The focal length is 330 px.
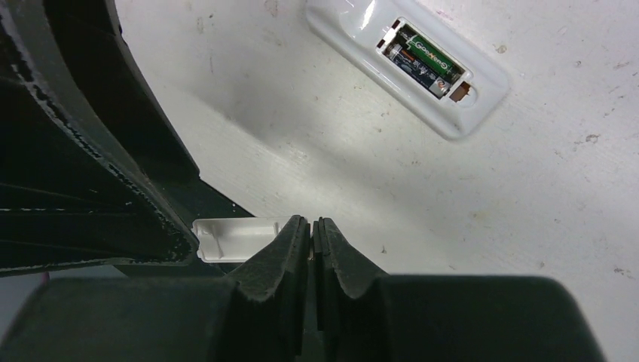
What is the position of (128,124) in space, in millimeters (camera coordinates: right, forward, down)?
(-90, 156, -27)

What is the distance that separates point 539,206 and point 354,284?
0.200 m

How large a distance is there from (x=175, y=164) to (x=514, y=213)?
8.51 inches

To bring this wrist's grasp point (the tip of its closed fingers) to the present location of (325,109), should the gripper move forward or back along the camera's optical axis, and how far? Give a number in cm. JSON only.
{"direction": "forward", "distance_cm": 8.7}

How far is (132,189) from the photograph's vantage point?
110 mm

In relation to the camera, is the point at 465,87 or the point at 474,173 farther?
the point at 474,173

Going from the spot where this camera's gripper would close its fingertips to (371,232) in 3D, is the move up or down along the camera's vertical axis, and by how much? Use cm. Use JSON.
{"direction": "down", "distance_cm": 2.1}

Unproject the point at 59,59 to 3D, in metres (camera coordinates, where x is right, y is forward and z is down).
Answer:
(-0.067, 0.084, -0.031)

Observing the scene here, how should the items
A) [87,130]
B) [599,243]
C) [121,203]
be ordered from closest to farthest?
[87,130] → [121,203] → [599,243]

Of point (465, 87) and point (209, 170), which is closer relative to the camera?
point (465, 87)

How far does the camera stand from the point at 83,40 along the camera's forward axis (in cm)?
13.3

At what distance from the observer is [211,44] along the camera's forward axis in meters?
0.247

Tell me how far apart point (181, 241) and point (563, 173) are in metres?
0.227

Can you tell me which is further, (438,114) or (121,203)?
(438,114)

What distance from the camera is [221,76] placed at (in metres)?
0.251

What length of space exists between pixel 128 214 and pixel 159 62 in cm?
19.2

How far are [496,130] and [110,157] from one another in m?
0.214

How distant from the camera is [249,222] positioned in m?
0.151

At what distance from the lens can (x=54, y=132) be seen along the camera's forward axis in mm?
90

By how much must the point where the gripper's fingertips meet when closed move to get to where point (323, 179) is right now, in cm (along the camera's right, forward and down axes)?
(0.8, 9.9, -1.9)

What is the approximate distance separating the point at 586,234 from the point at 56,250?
284 millimetres

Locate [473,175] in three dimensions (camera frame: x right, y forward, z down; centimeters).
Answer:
(10.6, 22.1, -0.3)

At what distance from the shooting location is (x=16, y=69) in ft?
0.241

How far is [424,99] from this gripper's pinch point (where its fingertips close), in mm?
110

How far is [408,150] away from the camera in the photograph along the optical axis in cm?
22.8

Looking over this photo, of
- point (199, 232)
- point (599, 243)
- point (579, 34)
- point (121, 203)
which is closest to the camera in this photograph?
point (121, 203)

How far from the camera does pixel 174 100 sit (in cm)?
26.6
